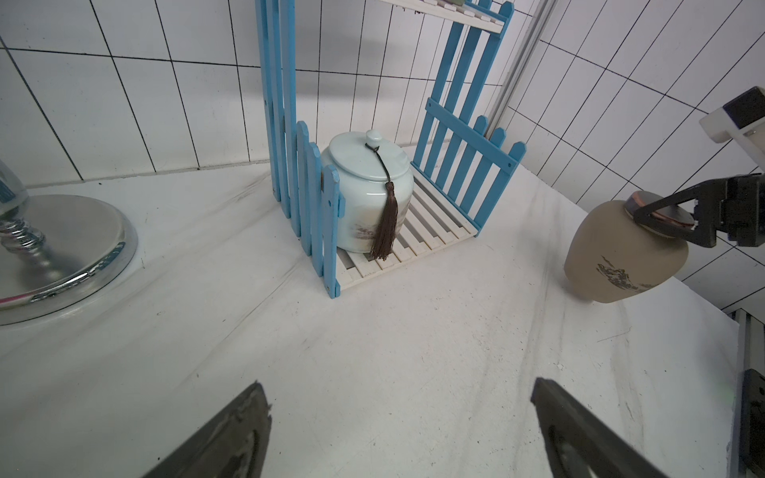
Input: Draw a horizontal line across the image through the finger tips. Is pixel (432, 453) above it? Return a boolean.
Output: false
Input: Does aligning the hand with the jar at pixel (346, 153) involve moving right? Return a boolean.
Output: false
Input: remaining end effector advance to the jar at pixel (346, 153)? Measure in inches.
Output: approx. 9.5 in
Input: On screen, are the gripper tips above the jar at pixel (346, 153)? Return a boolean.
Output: false
